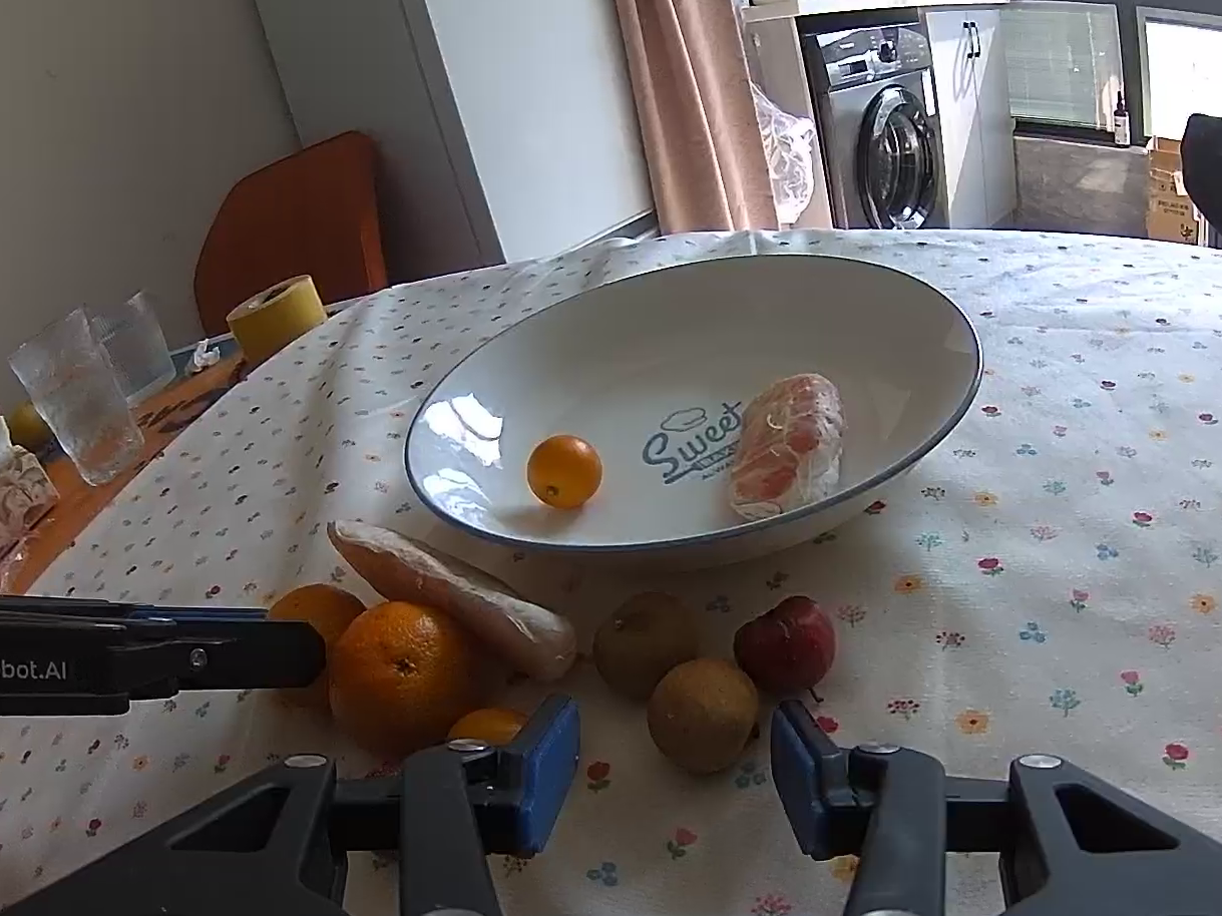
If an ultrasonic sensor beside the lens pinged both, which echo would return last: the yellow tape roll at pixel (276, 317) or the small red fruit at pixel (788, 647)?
The yellow tape roll.
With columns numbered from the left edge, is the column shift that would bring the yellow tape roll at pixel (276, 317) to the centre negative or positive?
Positive.
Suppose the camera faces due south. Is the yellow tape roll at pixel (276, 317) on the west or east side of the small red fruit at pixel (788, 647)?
East.
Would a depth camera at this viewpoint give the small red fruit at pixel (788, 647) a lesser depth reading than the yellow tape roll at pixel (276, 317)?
Yes.
